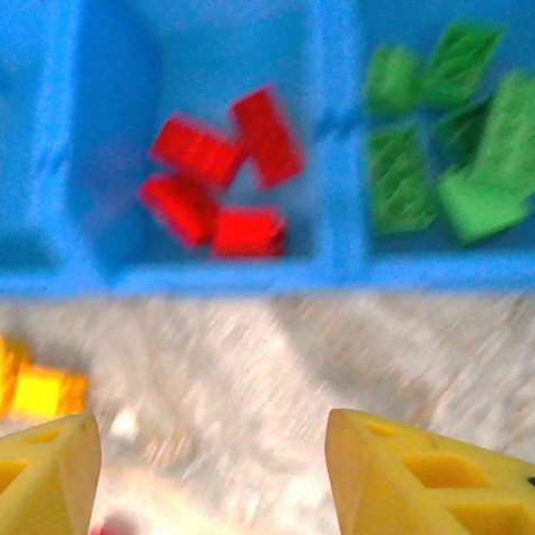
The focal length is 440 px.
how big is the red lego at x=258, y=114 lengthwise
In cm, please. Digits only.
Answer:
6.6
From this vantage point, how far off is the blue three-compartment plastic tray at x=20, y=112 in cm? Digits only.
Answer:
39.7
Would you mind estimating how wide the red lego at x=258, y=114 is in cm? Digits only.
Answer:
3.2
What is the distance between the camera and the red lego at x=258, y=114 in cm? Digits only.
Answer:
30.1
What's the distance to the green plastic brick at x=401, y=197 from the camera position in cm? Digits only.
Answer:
26.7
